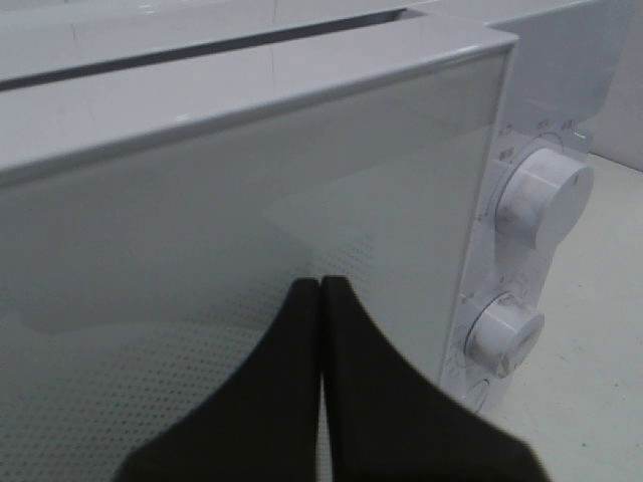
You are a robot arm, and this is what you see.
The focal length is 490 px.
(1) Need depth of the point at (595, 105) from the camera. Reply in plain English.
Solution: Looking through the camera, the point at (595, 105) is about 211 millimetres away.
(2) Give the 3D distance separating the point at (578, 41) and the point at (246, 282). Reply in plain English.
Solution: The segment joining the point at (578, 41) and the point at (246, 282) has a length of 150 millimetres.
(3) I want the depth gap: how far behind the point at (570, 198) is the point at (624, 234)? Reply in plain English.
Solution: The camera's distance to the point at (624, 234) is greater than its distance to the point at (570, 198) by 303 millimetres.
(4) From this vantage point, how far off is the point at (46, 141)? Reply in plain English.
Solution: By my estimate, the point at (46, 141) is 81 millimetres from the camera.
